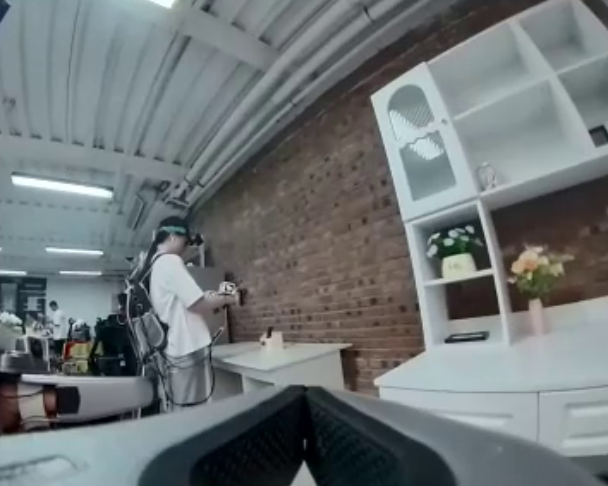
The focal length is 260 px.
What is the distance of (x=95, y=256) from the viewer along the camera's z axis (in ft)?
14.28

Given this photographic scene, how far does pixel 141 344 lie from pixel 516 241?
174.1 centimetres

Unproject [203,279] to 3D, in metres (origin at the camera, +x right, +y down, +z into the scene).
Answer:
(-1.006, 0.356, 2.482)

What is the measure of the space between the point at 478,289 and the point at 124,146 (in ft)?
11.39

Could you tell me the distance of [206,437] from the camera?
6.1 cm

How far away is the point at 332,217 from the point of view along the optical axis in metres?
1.71

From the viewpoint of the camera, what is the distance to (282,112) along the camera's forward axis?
6.525 feet

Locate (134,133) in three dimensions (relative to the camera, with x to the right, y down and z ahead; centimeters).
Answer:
(-178.7, -118.0, 237.3)

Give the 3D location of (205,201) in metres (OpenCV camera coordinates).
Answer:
(-1.341, -0.567, 3.393)

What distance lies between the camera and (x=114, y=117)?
2.12 meters

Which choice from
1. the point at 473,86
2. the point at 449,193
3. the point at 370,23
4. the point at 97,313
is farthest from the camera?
the point at 97,313

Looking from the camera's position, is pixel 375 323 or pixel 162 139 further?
pixel 162 139

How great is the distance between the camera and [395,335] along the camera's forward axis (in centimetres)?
128.7

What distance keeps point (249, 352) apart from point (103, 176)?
124.04 inches

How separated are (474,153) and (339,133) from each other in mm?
964

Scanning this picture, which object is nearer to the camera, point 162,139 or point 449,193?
point 449,193

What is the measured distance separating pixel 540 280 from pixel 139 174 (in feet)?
11.76

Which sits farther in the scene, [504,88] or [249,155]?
[249,155]

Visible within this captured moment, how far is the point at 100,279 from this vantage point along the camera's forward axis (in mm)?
4516

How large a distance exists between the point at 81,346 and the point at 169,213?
2298 mm

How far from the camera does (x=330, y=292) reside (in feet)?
5.42

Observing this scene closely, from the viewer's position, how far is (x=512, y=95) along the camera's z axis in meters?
0.71

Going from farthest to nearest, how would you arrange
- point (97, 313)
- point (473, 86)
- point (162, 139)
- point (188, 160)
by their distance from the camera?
point (97, 313) > point (188, 160) > point (162, 139) > point (473, 86)
